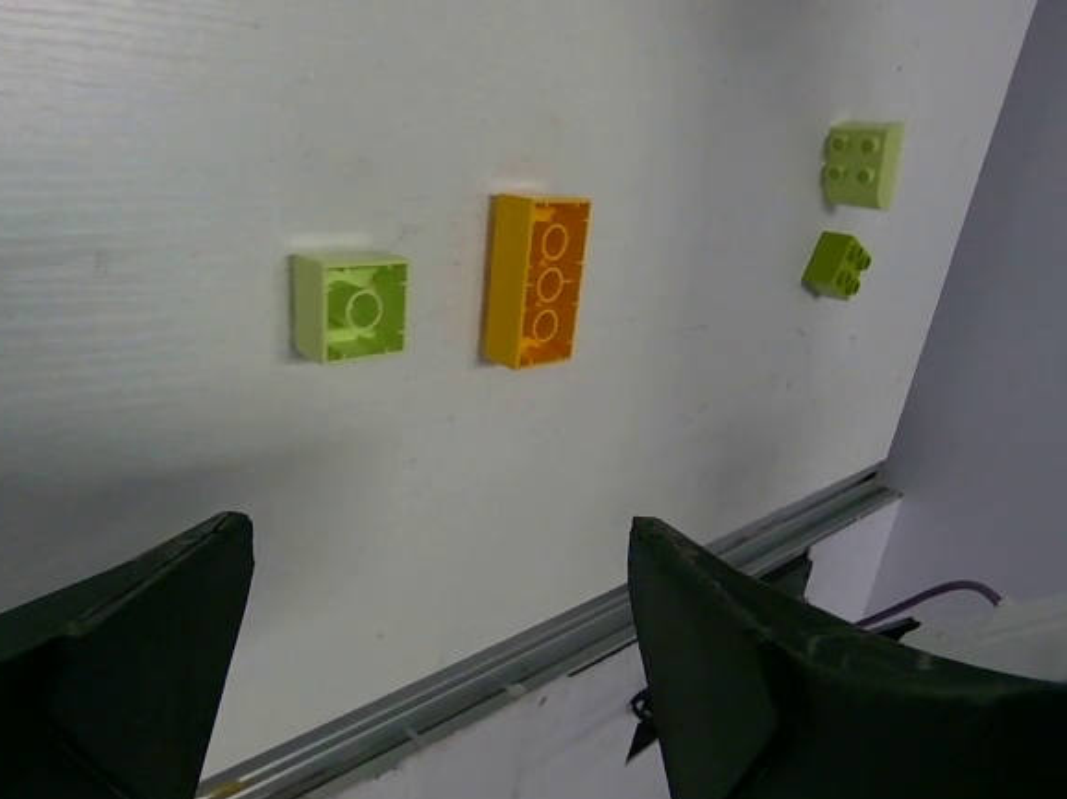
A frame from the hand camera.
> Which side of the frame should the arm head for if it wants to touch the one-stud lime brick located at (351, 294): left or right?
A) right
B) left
B
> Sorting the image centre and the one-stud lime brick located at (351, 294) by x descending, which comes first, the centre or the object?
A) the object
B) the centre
B
